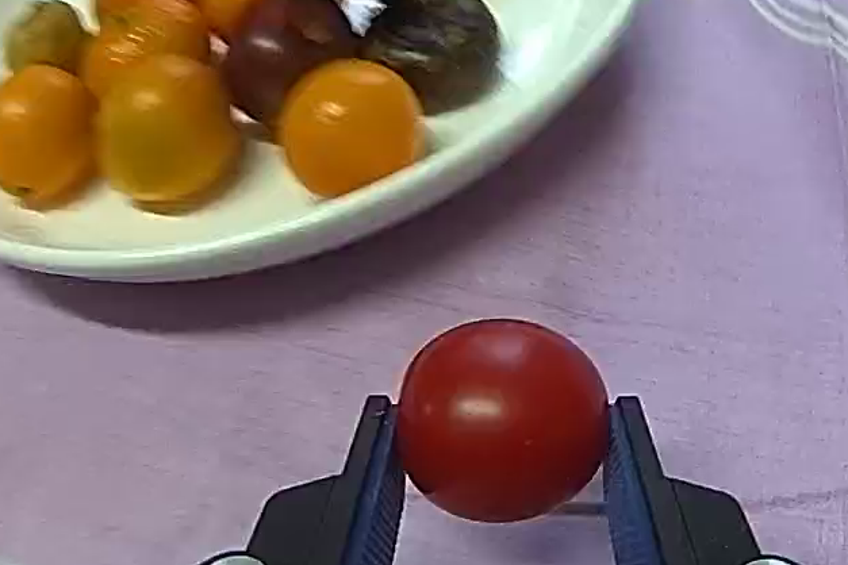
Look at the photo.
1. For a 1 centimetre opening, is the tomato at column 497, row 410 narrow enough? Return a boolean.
false
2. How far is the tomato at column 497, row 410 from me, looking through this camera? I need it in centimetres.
10.9 centimetres
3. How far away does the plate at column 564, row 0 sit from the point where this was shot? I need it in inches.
10.1 inches
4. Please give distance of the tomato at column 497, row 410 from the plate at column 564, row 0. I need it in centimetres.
17.5 centimetres
